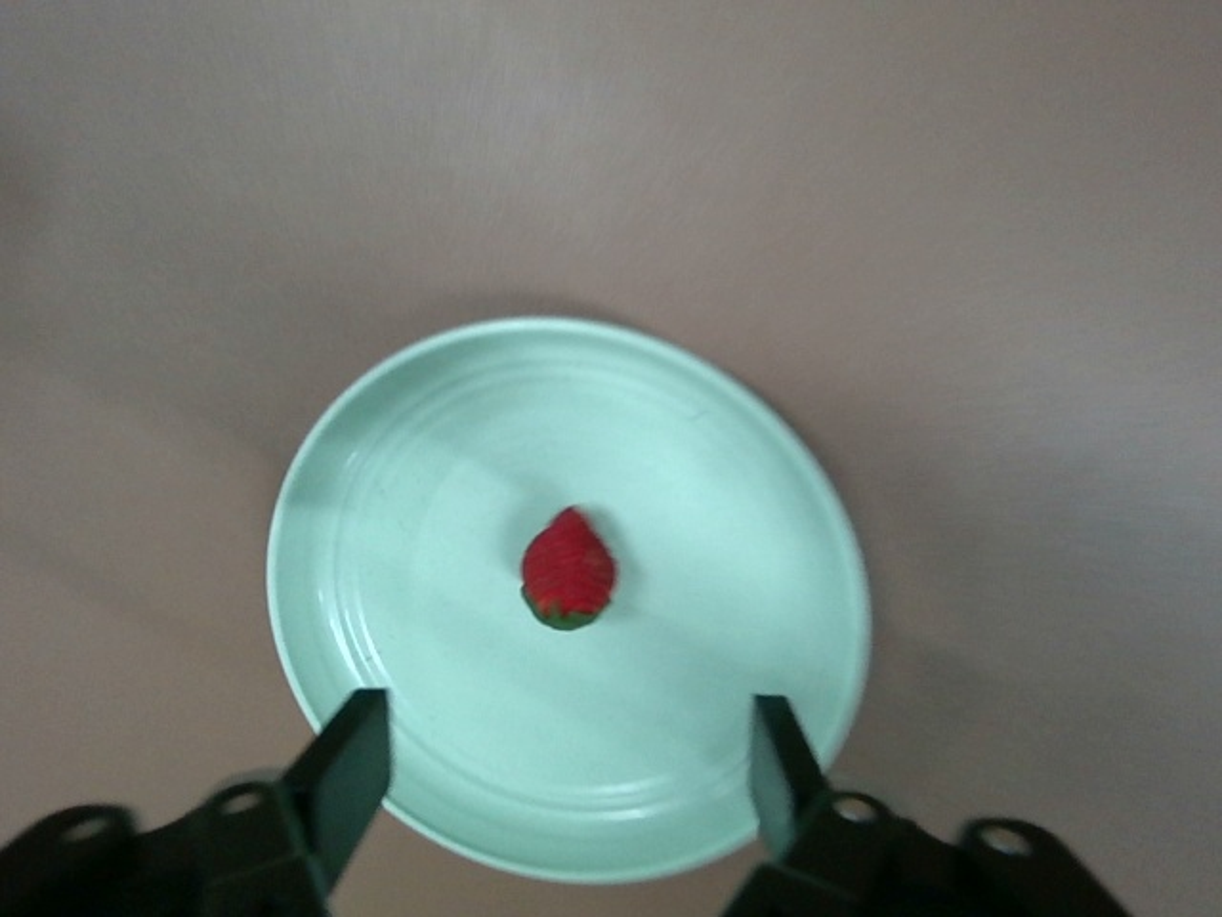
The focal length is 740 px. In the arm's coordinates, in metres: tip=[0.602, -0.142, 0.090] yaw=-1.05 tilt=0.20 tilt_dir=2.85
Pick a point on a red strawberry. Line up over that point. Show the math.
Red strawberry: at (566, 562)
Spot straight below the gripper: (626, 586)
Gap right in the image ≈ -0.016 m
Gap up in the image ≈ 0.017 m
Image right, in the arm's axes = (cos(yaw), sin(yaw)) = (cos(-1.05), sin(-1.05)) = (0.498, -0.867)
Image up, in the arm's axes = (-sin(yaw), cos(yaw)) = (0.867, 0.498)
Move = gap right · image right + gap up · image up = -0.016 · (0.498, -0.867) + 0.017 · (0.867, 0.498) = (0.007, 0.022) m
Target = tip + move = (0.602, -0.142) + (0.007, 0.022) = (0.609, -0.120) m
Length of the move = √(0.007² + 0.022²) = 0.023 m
Lined up before the move (within 0.02 m)? 0.023 ≥ 0.02, so no
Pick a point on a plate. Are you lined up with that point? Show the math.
Plate: at (569, 755)
Spot straight below the gripper: (626, 586)
Gap right in the image ≈ -0.022 m
Gap up in the image ≈ -0.067 m
Image right, in the arm's axes = (cos(yaw), sin(yaw)) = (cos(-1.05), sin(-1.05)) = (0.498, -0.867)
Image up, in the arm's axes = (-sin(yaw), cos(yaw)) = (0.867, 0.498)
Move = gap right · image right + gap up · image up = -0.022 · (0.498, -0.867) + (-0.067) · (0.867, 0.498) = (-0.069, -0.014) m
Target = tip + move = (0.602, -0.142) + (-0.069, -0.014) = (0.533, -0.156) m
Length of the move = √((-0.069)² + (-0.014)²) = 0.070 m
Lined up (within 0.02 m)? 0.070 ≥ 0.02, so no
